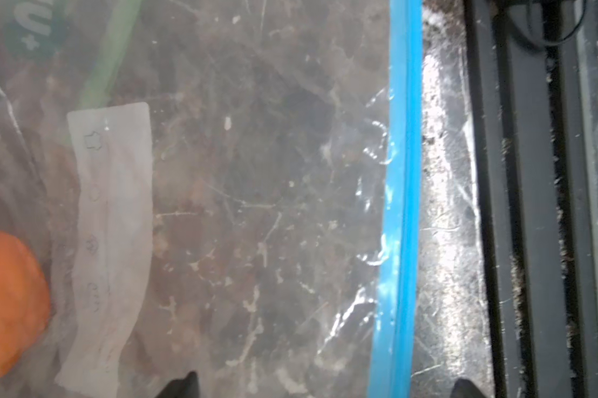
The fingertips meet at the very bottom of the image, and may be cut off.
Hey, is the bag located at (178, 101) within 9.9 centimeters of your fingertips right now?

No.

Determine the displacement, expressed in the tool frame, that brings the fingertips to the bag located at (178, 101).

Left 8.3 centimeters, up 3.6 centimeters, forward 14.9 centimeters.

